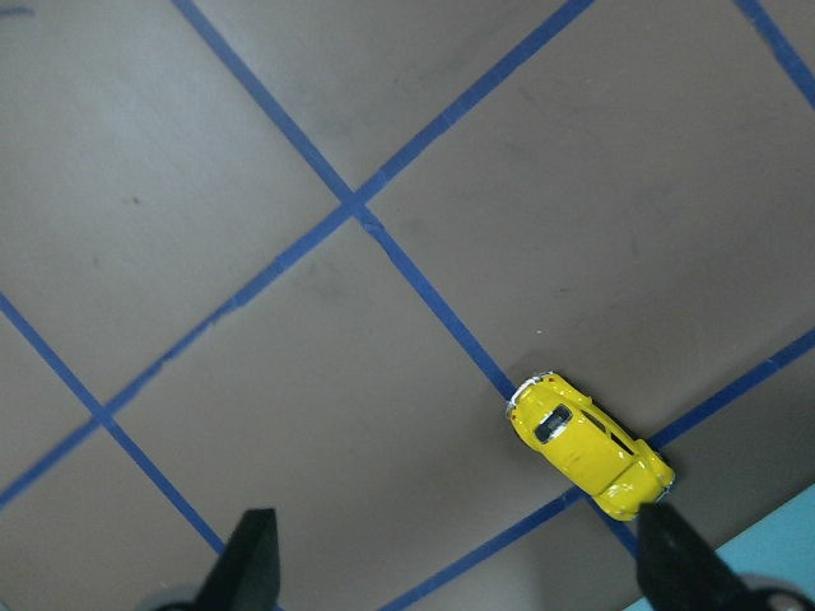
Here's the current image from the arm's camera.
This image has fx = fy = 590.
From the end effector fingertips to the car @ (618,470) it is 22.4 cm.
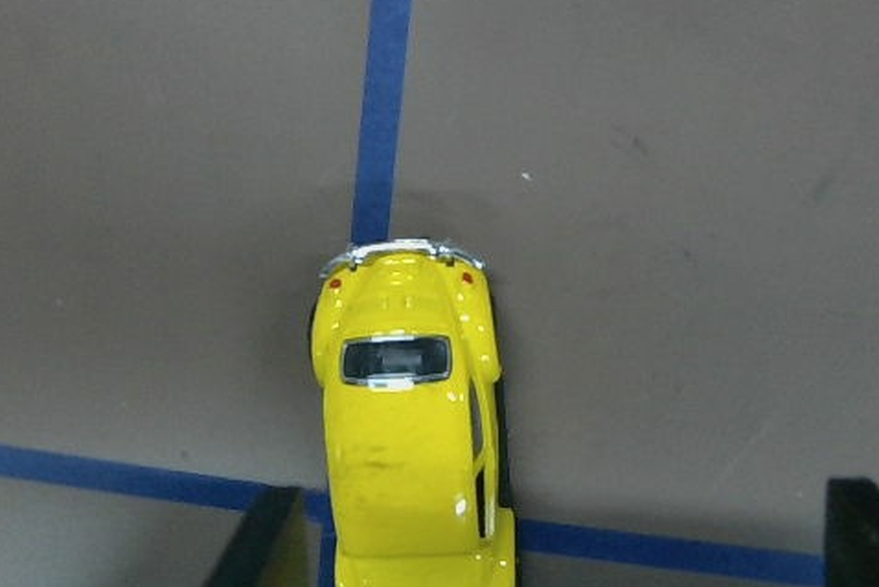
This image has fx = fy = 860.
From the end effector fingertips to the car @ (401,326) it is 6.1 cm.
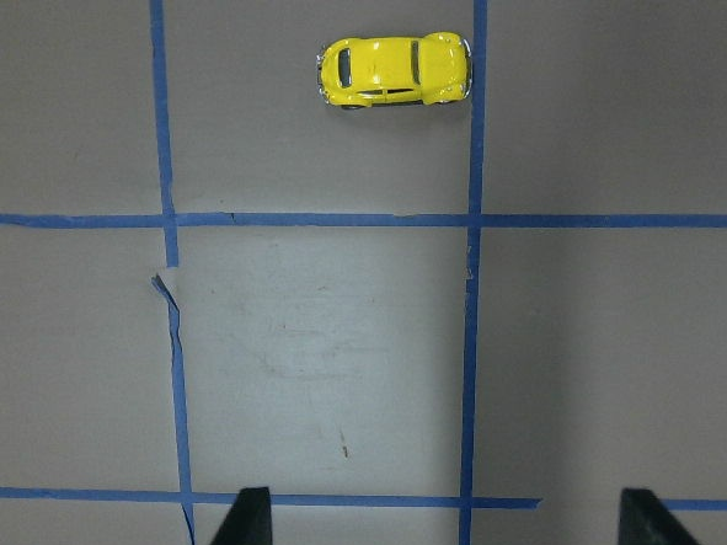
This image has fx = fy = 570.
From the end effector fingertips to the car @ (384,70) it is 32.4 cm.
